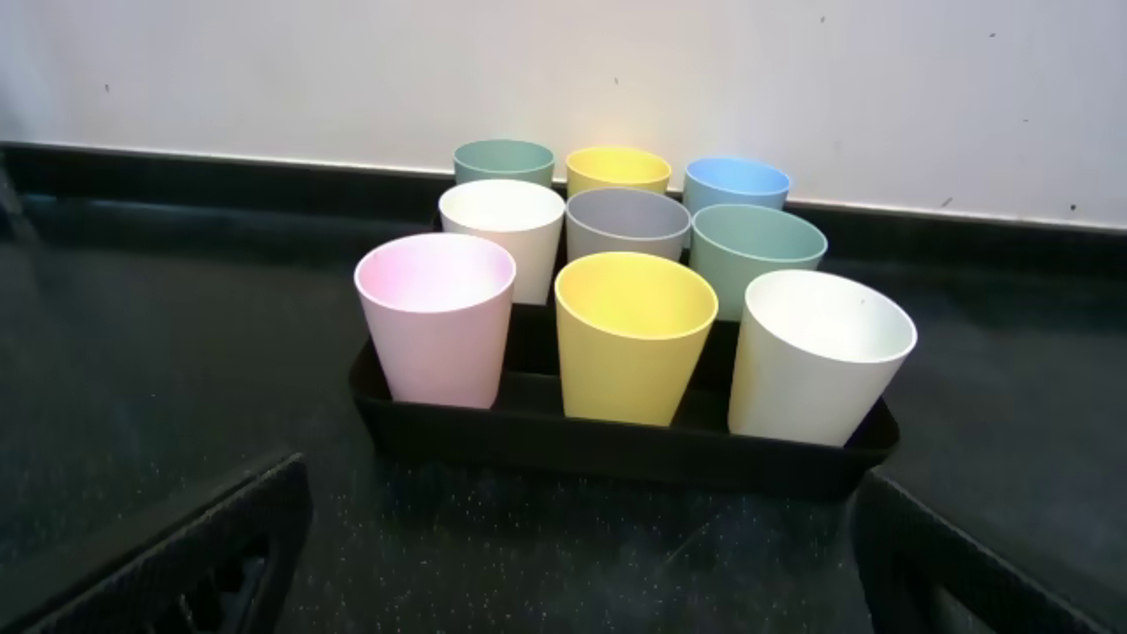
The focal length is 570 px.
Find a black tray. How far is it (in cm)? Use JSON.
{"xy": [518, 434], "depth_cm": 26.7}
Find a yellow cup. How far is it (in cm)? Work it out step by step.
Location: (636, 302)
Opposite edges: (623, 420), (640, 253)
Size in the image = sqrt((640 - 623)^2 + (420 - 253)^2) = 168 px
Actual size: about 8.4 cm
Depth = focal length * actual size / size in the image = 570 * 8.4 / 168 = 28.5 cm
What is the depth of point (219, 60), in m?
0.444
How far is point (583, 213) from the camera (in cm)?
37.1
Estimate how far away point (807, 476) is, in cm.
26.6
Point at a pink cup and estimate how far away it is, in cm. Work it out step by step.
Location: (435, 279)
Opposite edges: (424, 403), (438, 234)
Size in the image = sqrt((438 - 424)^2 + (403 - 234)^2) = 170 px
Actual size: about 8.5 cm
Depth = focal length * actual size / size in the image = 570 * 8.5 / 170 = 28.5 cm
